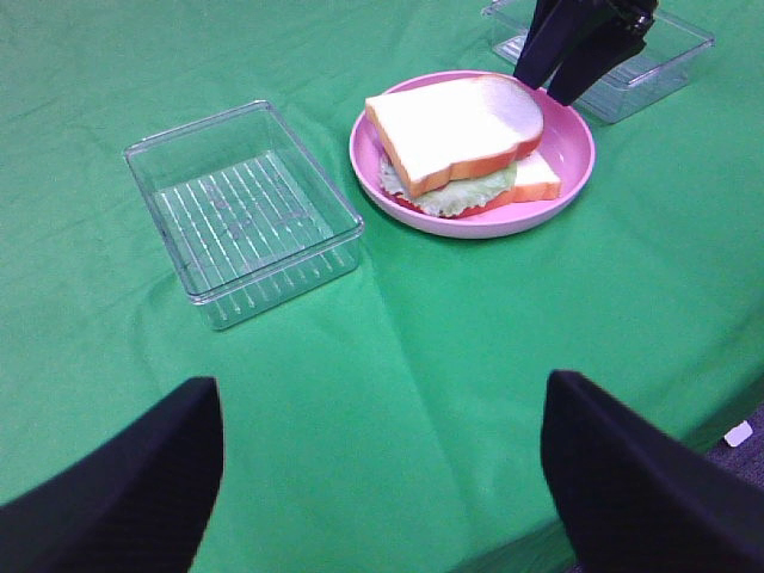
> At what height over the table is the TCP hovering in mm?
The tips are 243mm up.
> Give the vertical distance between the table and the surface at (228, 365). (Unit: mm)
Its height is 0mm.
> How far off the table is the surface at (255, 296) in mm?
Its height is 22mm.
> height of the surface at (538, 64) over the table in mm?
Its height is 118mm.
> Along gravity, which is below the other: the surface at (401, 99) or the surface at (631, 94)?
It's the surface at (631, 94).
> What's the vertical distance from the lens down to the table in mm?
The camera is at 355mm.
